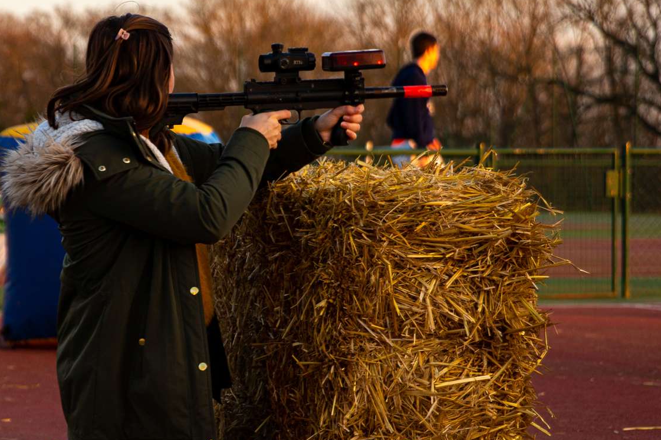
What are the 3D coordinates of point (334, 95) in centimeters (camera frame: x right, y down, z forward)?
(1, -44, 458)

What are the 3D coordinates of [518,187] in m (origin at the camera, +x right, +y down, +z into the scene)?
(0.62, -0.11, 4.40)

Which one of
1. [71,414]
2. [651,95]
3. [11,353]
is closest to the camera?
[71,414]

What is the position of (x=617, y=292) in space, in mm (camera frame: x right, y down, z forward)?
(3240, 821, 15149)

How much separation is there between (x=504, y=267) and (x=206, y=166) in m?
1.13

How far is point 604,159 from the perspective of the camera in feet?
53.0

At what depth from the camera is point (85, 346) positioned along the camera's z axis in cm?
417

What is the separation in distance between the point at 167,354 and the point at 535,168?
1483cm

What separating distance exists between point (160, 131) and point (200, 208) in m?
0.48

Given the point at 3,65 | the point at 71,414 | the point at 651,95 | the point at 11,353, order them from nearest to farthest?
the point at 71,414
the point at 11,353
the point at 651,95
the point at 3,65

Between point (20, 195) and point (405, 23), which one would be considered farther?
point (405, 23)

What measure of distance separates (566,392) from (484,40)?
4531cm

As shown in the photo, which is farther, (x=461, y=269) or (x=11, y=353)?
(x=11, y=353)

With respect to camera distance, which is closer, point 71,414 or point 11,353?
point 71,414

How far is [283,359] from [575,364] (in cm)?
546

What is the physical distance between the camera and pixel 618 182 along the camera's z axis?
15.1m

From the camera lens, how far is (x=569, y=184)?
1723 cm

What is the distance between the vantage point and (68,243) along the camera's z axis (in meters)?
4.31

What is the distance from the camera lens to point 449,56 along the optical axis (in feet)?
173

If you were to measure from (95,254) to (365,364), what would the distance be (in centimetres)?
95

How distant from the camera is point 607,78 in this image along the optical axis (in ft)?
167

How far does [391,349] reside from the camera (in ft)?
13.7

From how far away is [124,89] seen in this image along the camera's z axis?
4.23 meters
